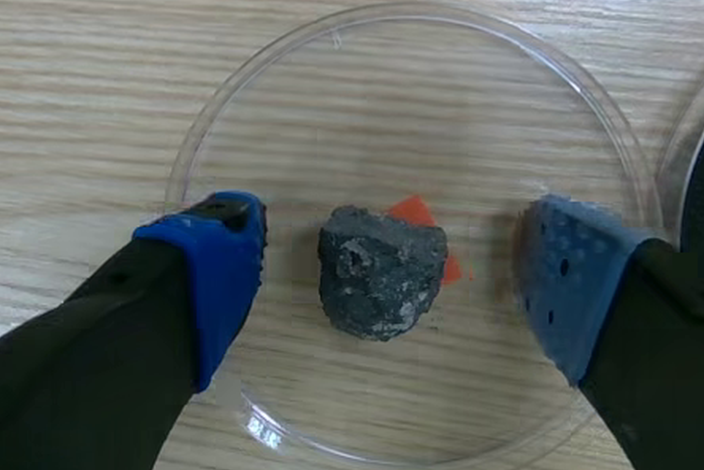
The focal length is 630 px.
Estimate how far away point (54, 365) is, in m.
0.072
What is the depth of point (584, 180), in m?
0.124
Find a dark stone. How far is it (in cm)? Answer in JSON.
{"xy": [382, 264], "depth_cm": 10.7}
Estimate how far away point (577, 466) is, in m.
0.132
